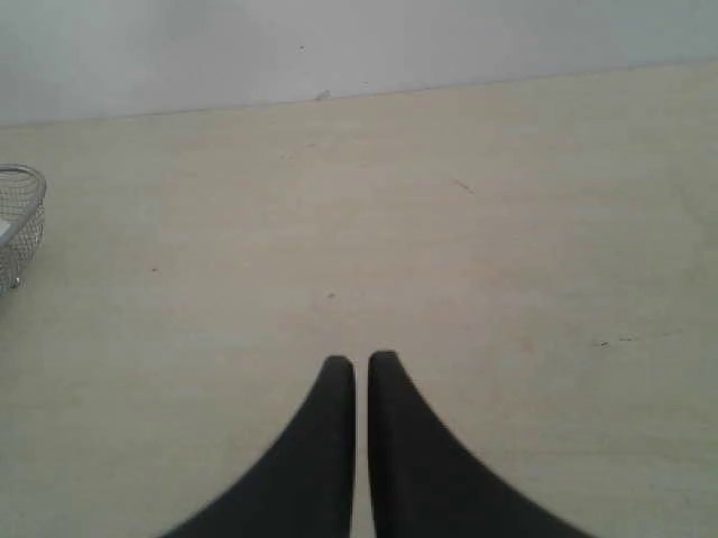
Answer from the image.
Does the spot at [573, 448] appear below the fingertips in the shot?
Yep.
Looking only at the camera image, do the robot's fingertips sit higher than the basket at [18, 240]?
Nope.
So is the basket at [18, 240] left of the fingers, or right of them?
Left.
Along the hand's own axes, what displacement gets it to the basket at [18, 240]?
Left by 27.1cm, down by 8.2cm, forward by 32.8cm.
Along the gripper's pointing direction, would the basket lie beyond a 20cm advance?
Yep.
